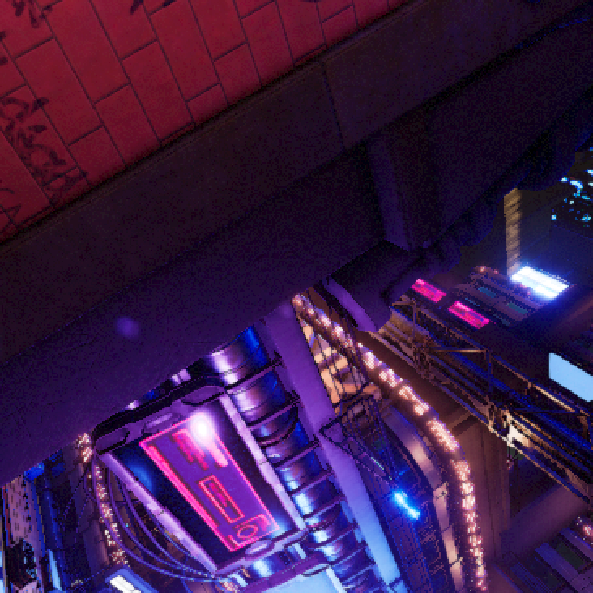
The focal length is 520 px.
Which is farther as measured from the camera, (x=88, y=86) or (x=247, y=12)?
(x=247, y=12)

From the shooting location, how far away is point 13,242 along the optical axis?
18.5ft

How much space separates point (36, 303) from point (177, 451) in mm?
6506

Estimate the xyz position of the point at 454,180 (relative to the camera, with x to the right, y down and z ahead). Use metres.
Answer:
(3.00, -2.24, 10.91)

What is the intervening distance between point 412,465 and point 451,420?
3.45m

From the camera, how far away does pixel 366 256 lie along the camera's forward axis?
11.8m

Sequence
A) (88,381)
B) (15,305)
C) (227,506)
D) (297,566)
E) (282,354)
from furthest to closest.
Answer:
(297,566), (227,506), (282,354), (88,381), (15,305)

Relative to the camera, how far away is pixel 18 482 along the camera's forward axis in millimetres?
28657

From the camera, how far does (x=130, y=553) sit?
1427 centimetres

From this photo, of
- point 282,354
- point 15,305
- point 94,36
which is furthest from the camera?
point 282,354

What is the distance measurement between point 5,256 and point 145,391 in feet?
13.2

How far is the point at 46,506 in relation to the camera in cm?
3145

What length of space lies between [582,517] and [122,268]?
195 feet

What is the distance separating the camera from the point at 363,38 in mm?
6805

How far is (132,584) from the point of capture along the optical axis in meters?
18.5

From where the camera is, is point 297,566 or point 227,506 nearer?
point 227,506

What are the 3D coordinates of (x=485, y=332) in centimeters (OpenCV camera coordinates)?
(1151, 241, 3472)

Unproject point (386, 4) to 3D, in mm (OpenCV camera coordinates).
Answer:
(1091, -3758, 7124)

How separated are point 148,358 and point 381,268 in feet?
18.5

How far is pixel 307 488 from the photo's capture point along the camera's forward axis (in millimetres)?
15092

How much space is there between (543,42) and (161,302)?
8.42m

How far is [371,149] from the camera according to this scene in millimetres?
9067

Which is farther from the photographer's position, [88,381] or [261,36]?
[88,381]
